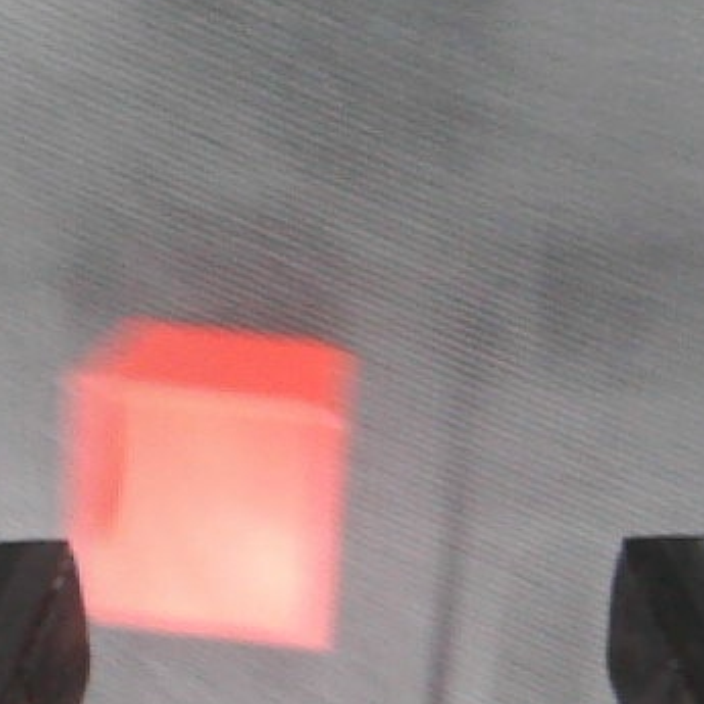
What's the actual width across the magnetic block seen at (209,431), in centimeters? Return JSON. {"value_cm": 4.4}
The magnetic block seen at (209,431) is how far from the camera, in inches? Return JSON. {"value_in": 5.5}
